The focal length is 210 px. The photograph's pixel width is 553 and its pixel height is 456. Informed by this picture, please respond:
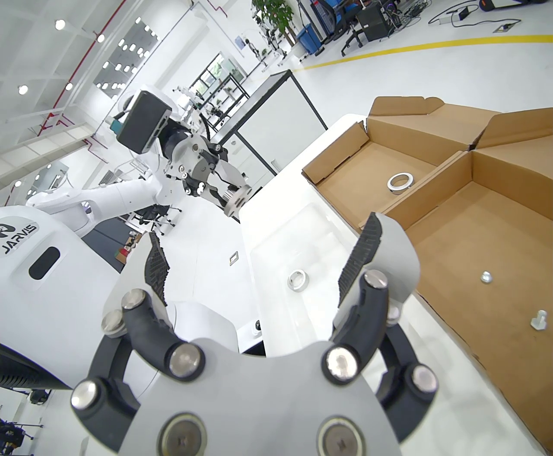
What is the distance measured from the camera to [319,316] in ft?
1.284

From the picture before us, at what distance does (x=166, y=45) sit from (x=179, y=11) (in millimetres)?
787

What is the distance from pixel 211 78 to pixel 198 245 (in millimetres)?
4422

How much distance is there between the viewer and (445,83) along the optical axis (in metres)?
1.430

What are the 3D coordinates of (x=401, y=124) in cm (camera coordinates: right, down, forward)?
(31.6, -22.5, 46.0)

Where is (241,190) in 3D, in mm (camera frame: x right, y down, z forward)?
(-33, -43, 292)

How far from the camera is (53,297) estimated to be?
31.4cm

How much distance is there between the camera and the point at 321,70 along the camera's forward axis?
3.637 metres

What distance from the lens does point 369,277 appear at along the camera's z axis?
78 mm

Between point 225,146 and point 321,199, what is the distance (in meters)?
0.640

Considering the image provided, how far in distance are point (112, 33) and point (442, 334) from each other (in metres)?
6.611

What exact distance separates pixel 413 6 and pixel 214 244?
13.835 ft

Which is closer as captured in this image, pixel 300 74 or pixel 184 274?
pixel 184 274

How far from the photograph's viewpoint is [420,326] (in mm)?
278

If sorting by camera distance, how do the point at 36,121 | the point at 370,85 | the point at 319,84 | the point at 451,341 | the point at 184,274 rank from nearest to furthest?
1. the point at 451,341
2. the point at 370,85
3. the point at 184,274
4. the point at 319,84
5. the point at 36,121

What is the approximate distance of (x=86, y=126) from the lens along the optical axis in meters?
5.224

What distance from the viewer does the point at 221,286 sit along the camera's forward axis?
77.09 inches

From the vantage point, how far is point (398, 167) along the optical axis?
46.7 centimetres

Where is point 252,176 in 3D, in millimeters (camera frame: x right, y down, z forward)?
(-72, -240, 1131)

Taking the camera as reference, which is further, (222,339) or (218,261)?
(218,261)

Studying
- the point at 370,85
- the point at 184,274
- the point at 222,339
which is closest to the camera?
the point at 222,339

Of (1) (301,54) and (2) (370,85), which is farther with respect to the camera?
(1) (301,54)

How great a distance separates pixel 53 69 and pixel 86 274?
602.7cm
